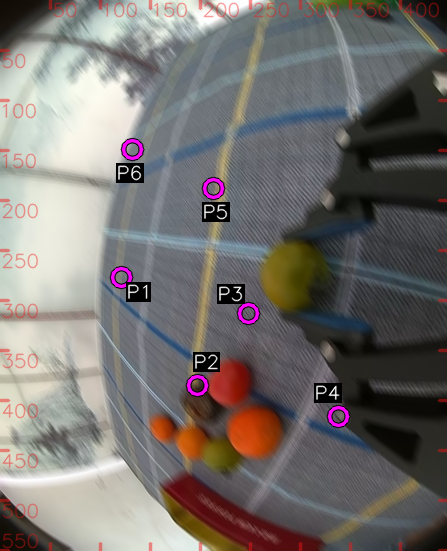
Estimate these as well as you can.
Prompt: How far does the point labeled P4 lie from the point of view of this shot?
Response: About 2.5 in

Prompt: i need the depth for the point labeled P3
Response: About 5.8 in

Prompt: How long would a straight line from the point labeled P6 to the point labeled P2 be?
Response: About 16.5 in

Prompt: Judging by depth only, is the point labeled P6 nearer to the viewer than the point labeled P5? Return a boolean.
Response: False

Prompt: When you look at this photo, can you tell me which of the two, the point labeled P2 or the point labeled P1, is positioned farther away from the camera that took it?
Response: The point labeled P1

